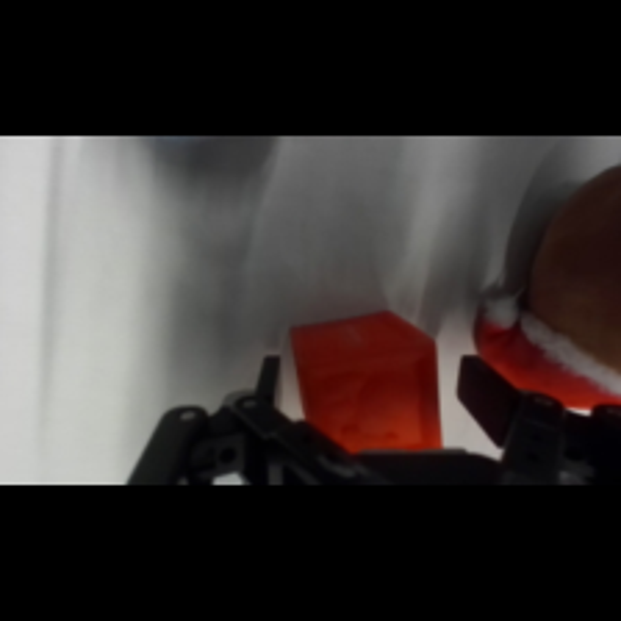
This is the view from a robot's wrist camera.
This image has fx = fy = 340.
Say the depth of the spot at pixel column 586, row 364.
0.142 meters
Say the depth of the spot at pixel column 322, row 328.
0.166 meters
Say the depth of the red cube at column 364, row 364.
0.128 meters
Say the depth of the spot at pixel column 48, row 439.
0.170 meters
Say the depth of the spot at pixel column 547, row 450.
0.080 meters
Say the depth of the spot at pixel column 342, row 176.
0.158 meters
